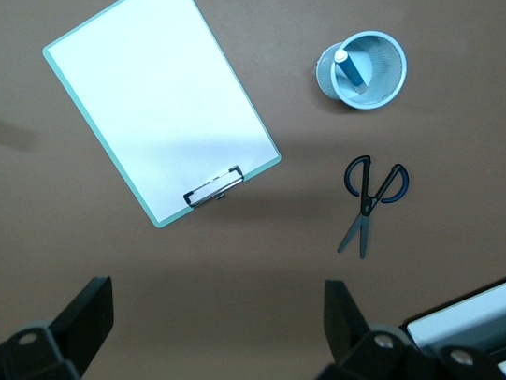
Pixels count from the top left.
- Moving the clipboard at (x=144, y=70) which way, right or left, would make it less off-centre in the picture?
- Right.
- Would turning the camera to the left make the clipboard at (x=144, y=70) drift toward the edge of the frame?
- No.
